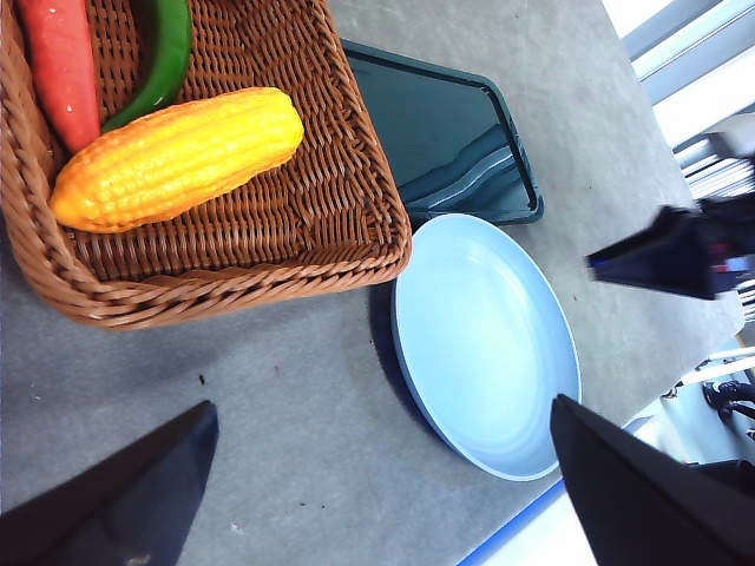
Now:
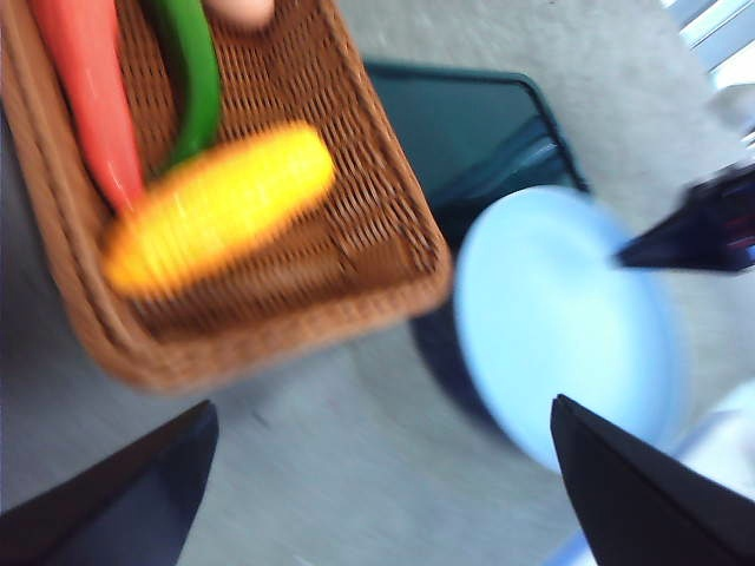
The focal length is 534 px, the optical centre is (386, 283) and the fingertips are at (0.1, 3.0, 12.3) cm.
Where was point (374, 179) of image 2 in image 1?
[342, 151]
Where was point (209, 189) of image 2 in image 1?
[171, 131]
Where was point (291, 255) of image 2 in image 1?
[250, 220]
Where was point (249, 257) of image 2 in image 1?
[206, 214]
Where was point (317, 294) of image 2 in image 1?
[274, 260]
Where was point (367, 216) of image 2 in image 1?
[332, 188]
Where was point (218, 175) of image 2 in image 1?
[182, 119]
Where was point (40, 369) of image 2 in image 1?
out of view
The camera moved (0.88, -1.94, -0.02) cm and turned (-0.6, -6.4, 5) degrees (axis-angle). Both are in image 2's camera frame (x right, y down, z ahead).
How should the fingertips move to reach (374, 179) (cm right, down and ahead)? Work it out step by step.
In image 1: (342, 151)
Lens distortion: small
Corrected for the turn = (342, 151) rotated by (0.6, 6.4, -5) degrees = (390, 147)
Disparity in y = 147 − 179 = -32 px
Pixels from centre = 147 − 283 = -136 px
Depth = (focal length × move down − pixels from centre × move ahead) ÷ disparity = (534 × (-1.94) − (-136) × (-0.02)) ÷ (-32) = (-1035.96 − 2.72) ÷ (-32) = -1038.68 ÷ (-32) = 32.5 cm
Right of the camera = (x − centre x) × depth ÷ focal length = (374 − 386) × 32.5 ÷ 534 = -0.7 cm
Down from the camera = (y − centre y) × depth ÷ focal length = (179 − 283) × 32.5 ÷ 534 = -6.3 cm
From the fingertips = (right, down, depth) − fingertips = (-0.7, -6.3, 32.5) − (0.1, 3.0, 12.3) = (-0.8, -9.3, 20.2) cm
Between the fingers? no
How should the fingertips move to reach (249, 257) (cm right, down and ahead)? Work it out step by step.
In image 1: (206, 214)
Lens distortion: small
Corrected for the turn = (206, 214) rotated by (0.6, 6.4, -5) degrees = (265, 223)
Disparity in y = 223 − 257 = -34 px
Pixels from centre = 223 − 283 = -60 px
Depth = (focal length × move down − pixels from centre × move ahead) ÷ disparity = (534 × (-1.94) − (-60) × (-0.02)) ÷ (-34) = (-1035.96 − 1.2) ÷ (-34) = -1037.16 ÷ (-34) = 30.5 cm
Right of the camera = (x − centre x) × depth ÷ focal length = (249 − 386) × 30.5 ÷ 534 = -7.8 cm
Down from the camera = (y − centre y) × depth ÷ focal length = (257 − 283) × 30.5 ÷ 534 = -1.5 cm
From the fingertips = (right, down, depth) − fingertips = (-7.8, -1.5, 30.5) − (0.1, 3.0, 12.3) = (-7.9, -4.5, 18.2) cm
Between the fingers? no
